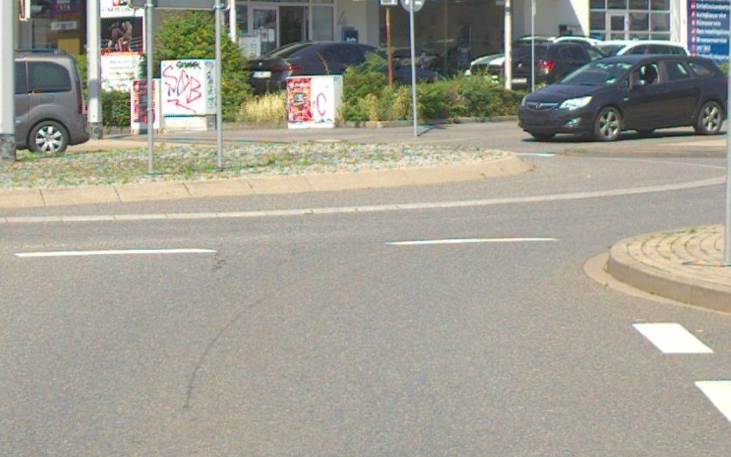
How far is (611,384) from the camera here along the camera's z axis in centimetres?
1417

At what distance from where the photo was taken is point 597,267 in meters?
20.9

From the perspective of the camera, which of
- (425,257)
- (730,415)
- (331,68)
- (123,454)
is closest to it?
(123,454)

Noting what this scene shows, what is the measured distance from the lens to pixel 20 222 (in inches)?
1053

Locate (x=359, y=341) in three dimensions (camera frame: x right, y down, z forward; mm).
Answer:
(-30, 600, 16195)

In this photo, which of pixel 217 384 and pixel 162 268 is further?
pixel 162 268

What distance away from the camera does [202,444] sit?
12.0m

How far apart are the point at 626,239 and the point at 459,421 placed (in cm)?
1153

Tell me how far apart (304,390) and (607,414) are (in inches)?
62.1

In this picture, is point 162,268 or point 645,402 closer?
point 645,402

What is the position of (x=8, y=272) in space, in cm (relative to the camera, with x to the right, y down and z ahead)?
(-248, 30, 2085)

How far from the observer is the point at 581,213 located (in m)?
27.9

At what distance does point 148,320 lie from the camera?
17.3 m

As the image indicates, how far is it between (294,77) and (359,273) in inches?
1606

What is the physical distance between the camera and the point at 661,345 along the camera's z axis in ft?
52.4

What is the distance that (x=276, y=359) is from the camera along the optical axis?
49.9 feet

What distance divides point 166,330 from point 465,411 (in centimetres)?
385

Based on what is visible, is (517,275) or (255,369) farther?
(517,275)

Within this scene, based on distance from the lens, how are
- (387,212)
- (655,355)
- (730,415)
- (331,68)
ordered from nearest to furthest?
(730,415)
(655,355)
(387,212)
(331,68)

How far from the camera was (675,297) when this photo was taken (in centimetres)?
1853

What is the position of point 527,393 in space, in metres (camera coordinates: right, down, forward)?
(0.74, 0.75, 13.80)

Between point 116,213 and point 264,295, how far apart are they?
9.04 metres

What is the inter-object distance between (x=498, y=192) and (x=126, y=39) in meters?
27.6
